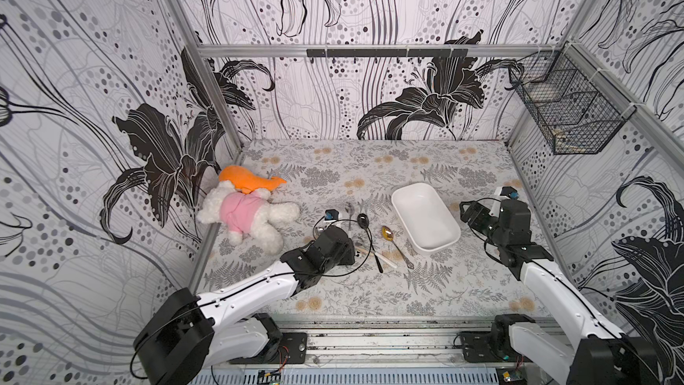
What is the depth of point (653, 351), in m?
0.40
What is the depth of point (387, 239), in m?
0.95
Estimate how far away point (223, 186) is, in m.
0.99
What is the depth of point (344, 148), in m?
1.23
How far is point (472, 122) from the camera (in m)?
1.21
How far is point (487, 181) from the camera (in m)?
1.10
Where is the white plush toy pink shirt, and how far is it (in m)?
(241, 202), 0.936 m
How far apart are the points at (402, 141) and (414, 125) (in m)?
0.09
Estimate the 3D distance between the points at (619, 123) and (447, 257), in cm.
57.4
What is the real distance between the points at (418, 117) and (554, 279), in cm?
78.1
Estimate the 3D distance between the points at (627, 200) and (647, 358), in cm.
48.2
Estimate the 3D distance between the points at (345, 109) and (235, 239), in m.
0.62
